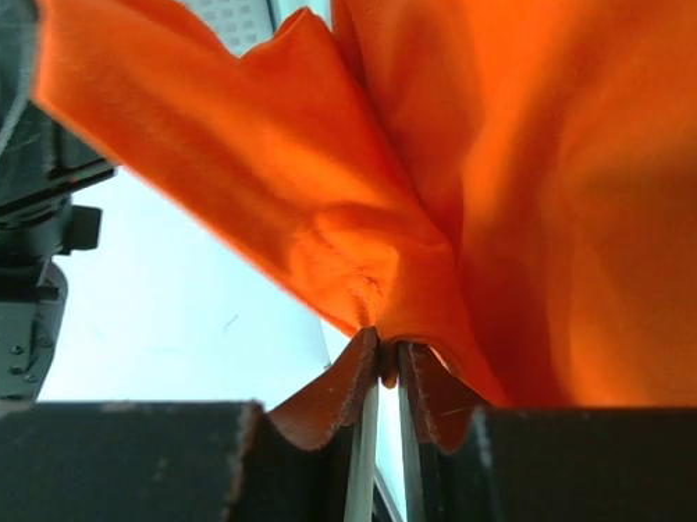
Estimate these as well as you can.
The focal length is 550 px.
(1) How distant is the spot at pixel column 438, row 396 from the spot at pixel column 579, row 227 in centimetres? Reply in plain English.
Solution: They're about 6.7 cm apart.
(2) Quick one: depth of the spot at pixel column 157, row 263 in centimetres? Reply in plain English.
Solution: Looks like 72.7 cm.
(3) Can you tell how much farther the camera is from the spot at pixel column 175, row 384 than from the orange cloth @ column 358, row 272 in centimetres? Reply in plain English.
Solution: 62.1 cm.
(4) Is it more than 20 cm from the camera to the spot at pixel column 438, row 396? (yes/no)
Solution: No
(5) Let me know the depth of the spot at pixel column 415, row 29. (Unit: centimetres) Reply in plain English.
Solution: 18.5 cm, roughly.
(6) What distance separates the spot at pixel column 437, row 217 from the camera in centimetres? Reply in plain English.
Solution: Depth: 20.4 cm.
